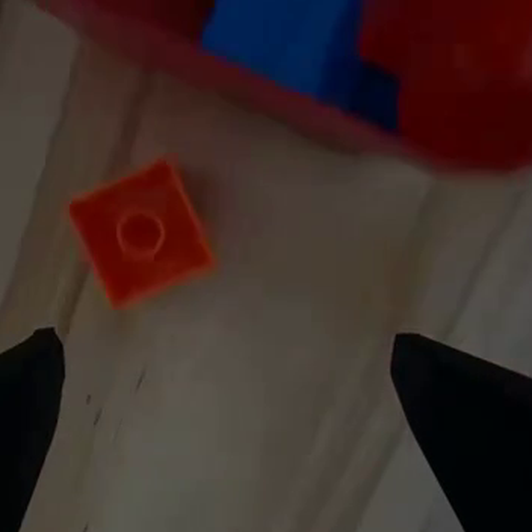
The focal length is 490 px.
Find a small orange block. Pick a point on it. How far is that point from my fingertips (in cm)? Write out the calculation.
Where the fingertips would meet: at (239, 357), depth: about 11.0 cm
Small orange block: at (142, 235), depth: about 13.3 cm
Forward = object depth - fingertip depth = 13.3 - 11.0 = 2.3 cm
Right of the fingertips: about -2.4 cm
Down from the fingertips: about -2.9 cm
Straight-line distance = sqrt(forward^2 + right^2 + down^2) = sqrt(2.3^2 + (-2.4)^2 + (-2.9)^2) = 4.4 cm
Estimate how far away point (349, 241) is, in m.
0.15
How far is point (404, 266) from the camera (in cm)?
15.0
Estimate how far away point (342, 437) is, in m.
0.16
